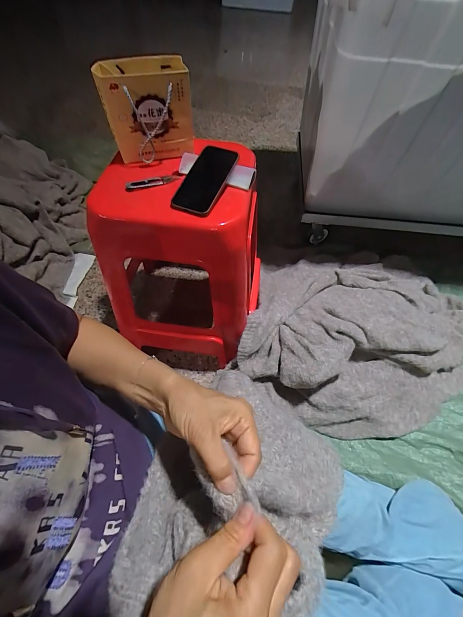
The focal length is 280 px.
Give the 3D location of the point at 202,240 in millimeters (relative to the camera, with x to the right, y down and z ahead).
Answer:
(-51, -122, 509)

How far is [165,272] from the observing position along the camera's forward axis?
3.401ft

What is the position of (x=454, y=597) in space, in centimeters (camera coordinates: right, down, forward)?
(39.0, 50.6, 49.7)

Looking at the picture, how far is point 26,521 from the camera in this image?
218 millimetres

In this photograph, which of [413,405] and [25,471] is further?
[413,405]

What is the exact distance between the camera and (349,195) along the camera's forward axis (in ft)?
3.059

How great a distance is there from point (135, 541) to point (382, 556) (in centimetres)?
42.9

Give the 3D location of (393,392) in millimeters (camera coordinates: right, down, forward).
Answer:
(417, 216, 732)

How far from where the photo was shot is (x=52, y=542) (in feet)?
0.784

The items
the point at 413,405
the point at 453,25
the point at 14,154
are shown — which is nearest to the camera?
the point at 453,25

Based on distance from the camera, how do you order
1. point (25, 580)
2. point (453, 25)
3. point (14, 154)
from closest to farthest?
point (25, 580), point (453, 25), point (14, 154)

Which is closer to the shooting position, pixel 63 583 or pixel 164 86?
pixel 63 583

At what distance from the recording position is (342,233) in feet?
3.514

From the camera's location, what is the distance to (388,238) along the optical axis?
1075mm

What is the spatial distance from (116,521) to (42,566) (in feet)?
0.210

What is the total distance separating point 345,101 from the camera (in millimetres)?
713

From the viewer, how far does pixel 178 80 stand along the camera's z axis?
0.489 m

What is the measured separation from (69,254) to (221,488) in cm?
101.8

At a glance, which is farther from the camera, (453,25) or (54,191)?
(54,191)

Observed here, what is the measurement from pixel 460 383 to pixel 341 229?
23.92 inches

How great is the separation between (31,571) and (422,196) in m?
1.132

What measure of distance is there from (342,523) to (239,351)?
0.395 meters

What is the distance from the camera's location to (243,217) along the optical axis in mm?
523
